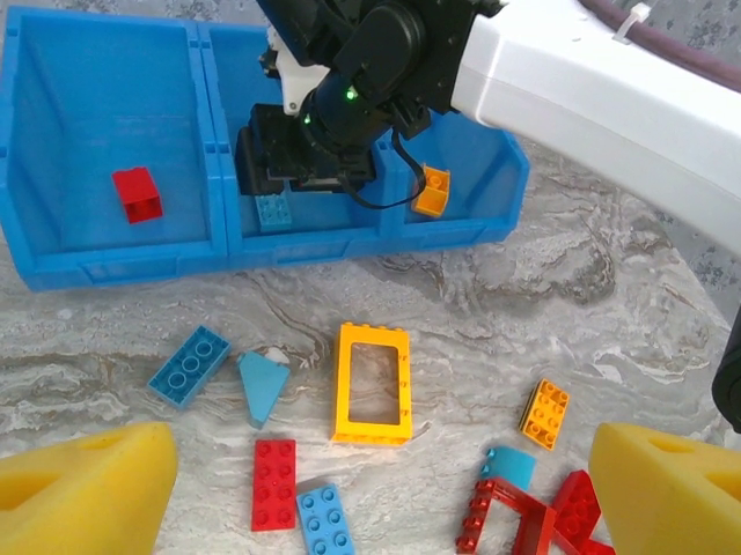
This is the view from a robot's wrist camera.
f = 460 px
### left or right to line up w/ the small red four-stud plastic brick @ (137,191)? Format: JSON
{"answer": "left"}

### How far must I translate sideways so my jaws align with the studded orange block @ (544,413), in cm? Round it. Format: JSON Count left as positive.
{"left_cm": -16}

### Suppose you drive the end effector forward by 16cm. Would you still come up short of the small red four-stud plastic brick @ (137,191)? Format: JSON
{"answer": true}

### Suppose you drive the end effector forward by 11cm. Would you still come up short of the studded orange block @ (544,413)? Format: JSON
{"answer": true}

